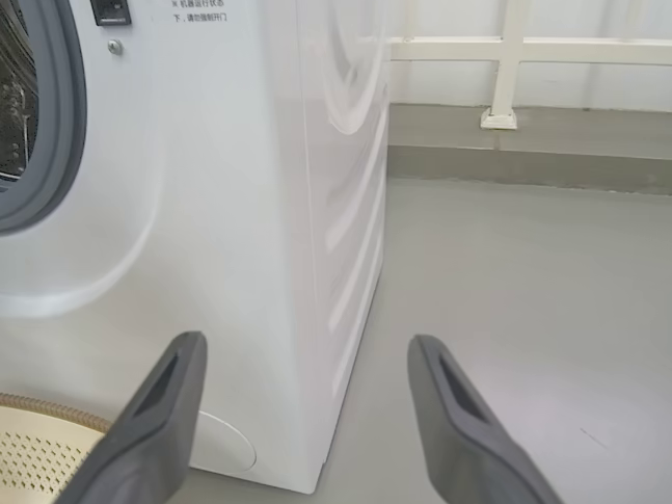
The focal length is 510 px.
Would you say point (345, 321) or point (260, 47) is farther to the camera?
point (345, 321)

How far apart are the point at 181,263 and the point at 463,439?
28.9 cm

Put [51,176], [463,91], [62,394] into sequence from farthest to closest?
[463,91] > [62,394] > [51,176]

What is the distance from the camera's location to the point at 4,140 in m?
0.513

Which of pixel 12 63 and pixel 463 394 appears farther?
pixel 12 63

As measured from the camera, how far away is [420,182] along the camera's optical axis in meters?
1.036

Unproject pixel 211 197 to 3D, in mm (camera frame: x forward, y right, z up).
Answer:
(301, -75, 32)

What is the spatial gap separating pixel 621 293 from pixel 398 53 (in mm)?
568

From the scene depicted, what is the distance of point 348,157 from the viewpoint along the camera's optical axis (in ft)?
1.450

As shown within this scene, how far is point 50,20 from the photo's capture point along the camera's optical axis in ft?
0.894

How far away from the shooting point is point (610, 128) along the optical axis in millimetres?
1046

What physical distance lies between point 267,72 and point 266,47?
1.2 centimetres

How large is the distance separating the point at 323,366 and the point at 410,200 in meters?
0.584

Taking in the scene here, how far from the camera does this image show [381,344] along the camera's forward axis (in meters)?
0.679

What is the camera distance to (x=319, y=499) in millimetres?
503

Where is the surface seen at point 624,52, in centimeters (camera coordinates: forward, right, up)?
(92.9, 50.3, 34.8)

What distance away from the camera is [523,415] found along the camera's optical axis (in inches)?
22.98

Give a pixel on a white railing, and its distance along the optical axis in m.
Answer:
(664, 52), 0.921 m
